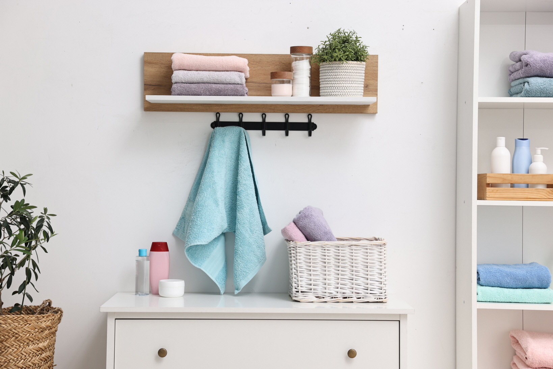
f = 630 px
Input: What distance separates the spot at column 320, row 299 from the white wicker basket at column 339, row 270? Use a full sentence.
Output: From the spot at column 320, row 299 to the white wicker basket at column 339, row 270 it is 0.10 meters.
Input: Depth estimate for the white wicker basket at column 339, row 270, please. Use a full sentence.
Output: From the lens, the white wicker basket at column 339, row 270 is about 1.88 meters away.
Input: What distance separates the folded lavender towel at column 208, row 89 from the camera? Use a full sentence.
Output: Looking through the camera, the folded lavender towel at column 208, row 89 is about 1.93 meters away.
Input: What depth would a depth sensor at the camera report for the folded light blue towel at column 224, row 211? Use a full sentence.
Output: The folded light blue towel at column 224, row 211 sits 2.00 meters from the camera.
Input: What's the depth to the folded pink towel at column 210, row 63? Use a full sentence.
Output: The distance between the lens and the folded pink towel at column 210, row 63 is 1.93 meters.
Input: what is distance of the spot at column 84, row 267 to the camera
Use a full sentence.
Output: The distance between the camera and the spot at column 84, row 267 comes out to 2.08 meters.
Input: distance camera the spot at column 538, row 258
Use a full sentence.
Output: In this image, the depth of the spot at column 538, row 258 is roughly 2.09 meters.
